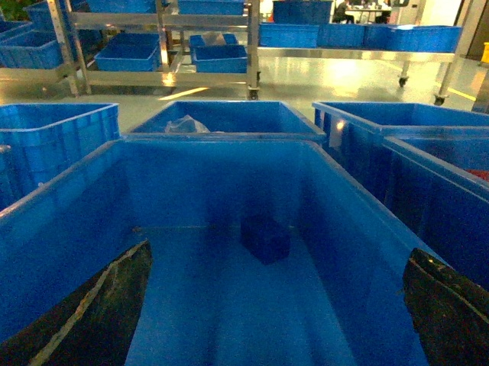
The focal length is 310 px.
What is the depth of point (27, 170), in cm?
57.5
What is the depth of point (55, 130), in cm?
59.5
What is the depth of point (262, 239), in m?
0.441
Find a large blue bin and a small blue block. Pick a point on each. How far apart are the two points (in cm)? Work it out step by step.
Large blue bin: pixel (229, 304), depth ≈ 38.3 cm
Small blue block: pixel (265, 235), depth ≈ 44.0 cm
Offset in the image plane ≈ 9.1 cm
Depth offset = 44.0 - 38.3 = 5.7 cm
Straight-line distance = √(offset in the image plane² + depth offset²) = √(9.1² + 5.7²) = 10.7 cm
